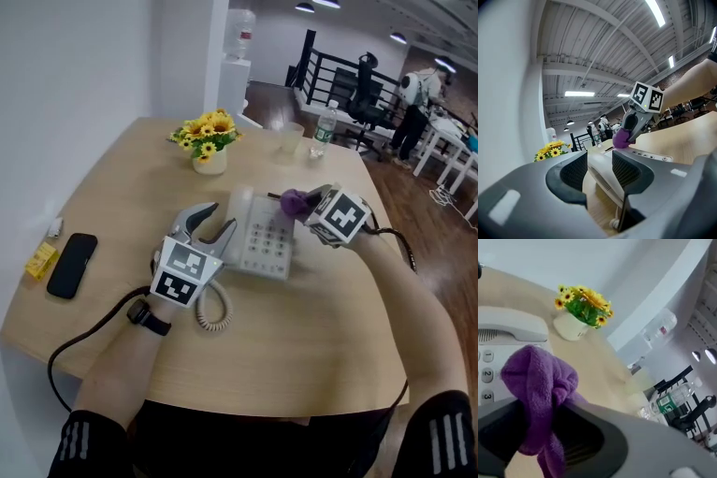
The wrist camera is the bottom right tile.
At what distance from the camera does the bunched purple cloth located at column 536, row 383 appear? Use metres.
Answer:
0.082 metres.
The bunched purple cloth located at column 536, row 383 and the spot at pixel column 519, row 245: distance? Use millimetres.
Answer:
670 millimetres.
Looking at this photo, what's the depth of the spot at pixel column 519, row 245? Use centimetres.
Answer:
33.5 centimetres.
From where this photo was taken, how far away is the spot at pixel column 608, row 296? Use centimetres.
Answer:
101.1 centimetres.
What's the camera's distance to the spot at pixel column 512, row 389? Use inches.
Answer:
3.2 inches.
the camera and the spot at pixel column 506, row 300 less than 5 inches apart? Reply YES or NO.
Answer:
NO.
